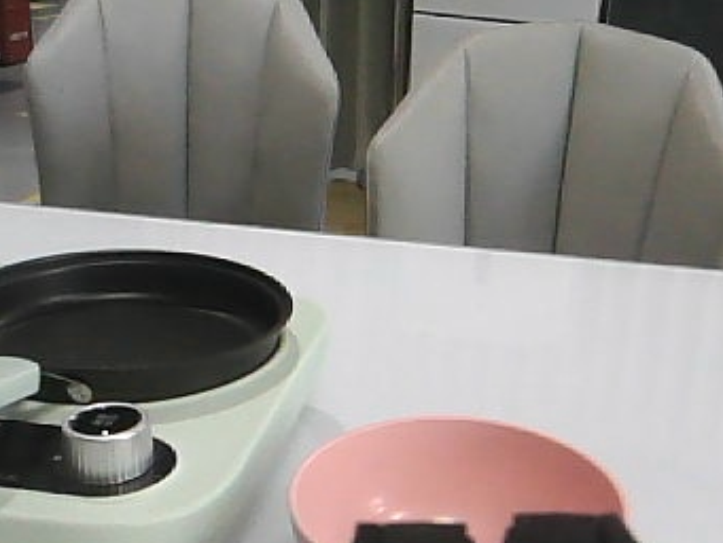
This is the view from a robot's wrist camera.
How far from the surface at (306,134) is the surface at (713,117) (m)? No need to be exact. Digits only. 0.72
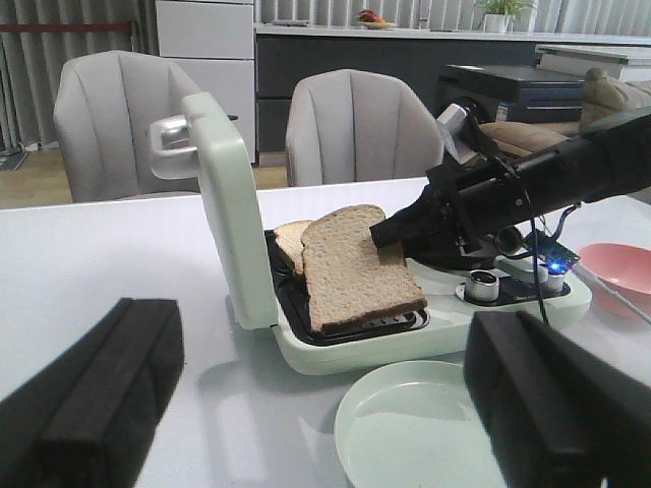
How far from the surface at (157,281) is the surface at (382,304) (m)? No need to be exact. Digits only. 0.32
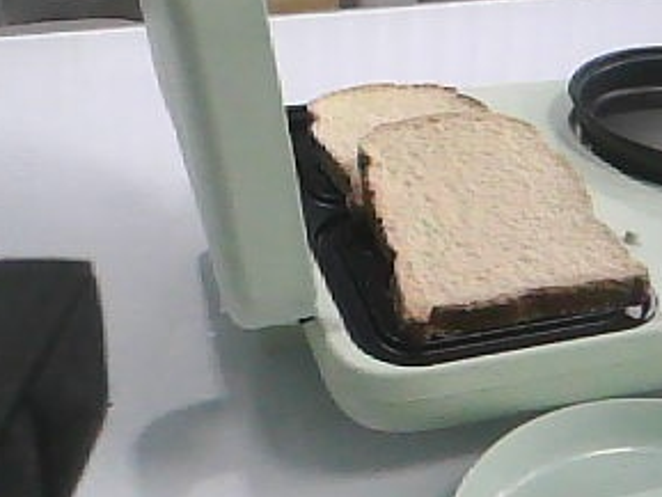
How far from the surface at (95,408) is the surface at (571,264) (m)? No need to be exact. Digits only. 0.38
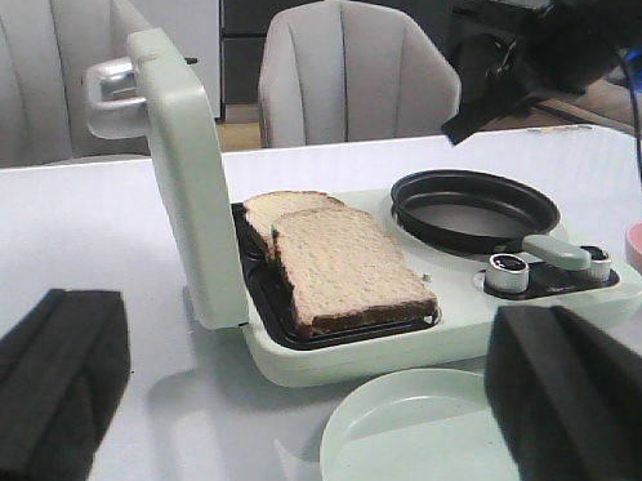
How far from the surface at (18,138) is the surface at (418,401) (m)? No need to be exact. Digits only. 1.38
